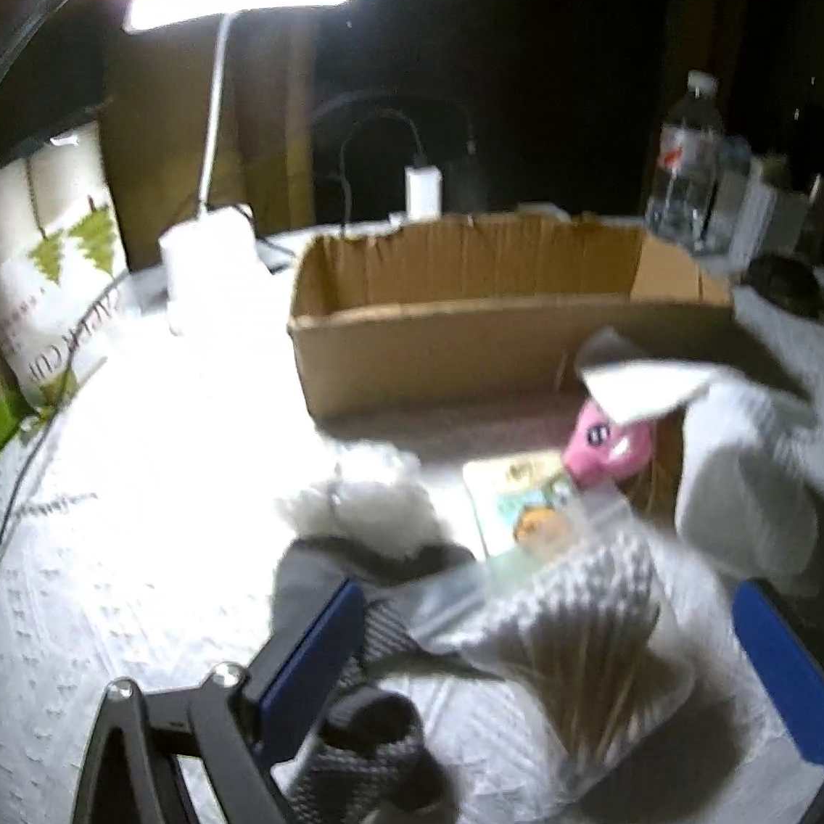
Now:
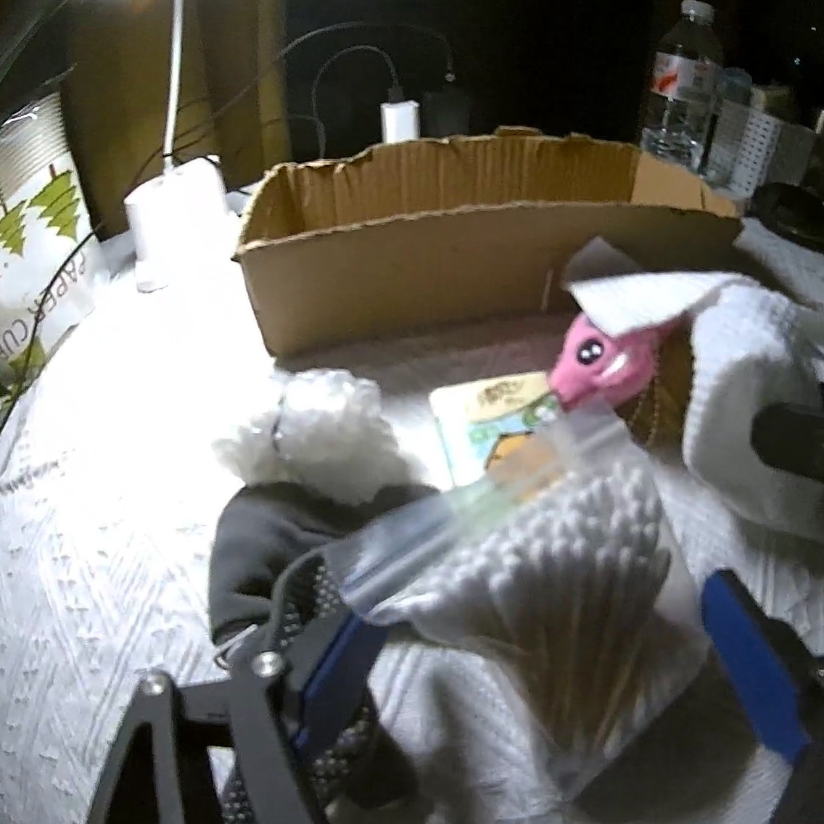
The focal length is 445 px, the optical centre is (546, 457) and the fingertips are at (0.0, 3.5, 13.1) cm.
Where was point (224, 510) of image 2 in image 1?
[282, 559]
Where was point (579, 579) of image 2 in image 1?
[586, 624]
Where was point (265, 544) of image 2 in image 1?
[322, 589]
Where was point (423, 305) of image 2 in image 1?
[453, 383]
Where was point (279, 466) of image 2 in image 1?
[332, 524]
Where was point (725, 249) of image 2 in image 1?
[720, 330]
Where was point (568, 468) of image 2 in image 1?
[580, 537]
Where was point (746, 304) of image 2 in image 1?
[727, 401]
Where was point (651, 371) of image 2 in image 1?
[649, 453]
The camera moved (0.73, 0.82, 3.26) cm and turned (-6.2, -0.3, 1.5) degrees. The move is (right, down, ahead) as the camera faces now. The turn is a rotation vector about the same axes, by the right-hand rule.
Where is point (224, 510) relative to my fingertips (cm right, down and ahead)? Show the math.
Match in image 1: (282, 559)
Lens distortion: too large to triangulate
Depth by eye ≈ 12.6 cm
Right of the camera ≈ -11.4 cm
Down from the camera ≈ 1.9 cm
Offset = (right, down, depth) − fingertips = (-11.4, 1.9, 12.6) − (0.0, 3.5, 13.1) = (-11.4, -1.6, -0.5) cm
Would the fingertips close on that exact spot? no
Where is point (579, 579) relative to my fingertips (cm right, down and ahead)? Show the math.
Match in image 1: (586, 624)
Lens distortion: too large to triangulate
Depth by eye ≈ 9.5 cm
Right of the camera = (x − centre x) × depth / focal length = (579 − 546) × 9.5 / 445 = 0.7 cm
Down from the camera = (y − centre y) × depth / focal length = (579 − 457) × 9.5 / 445 = 2.6 cm
Offset = (right, down, depth) − fingertips = (0.7, 2.6, 9.5) − (0.0, 3.5, 13.1) = (0.7, -0.9, -3.6) cm
Would the fingertips close on that exact spot? maybe
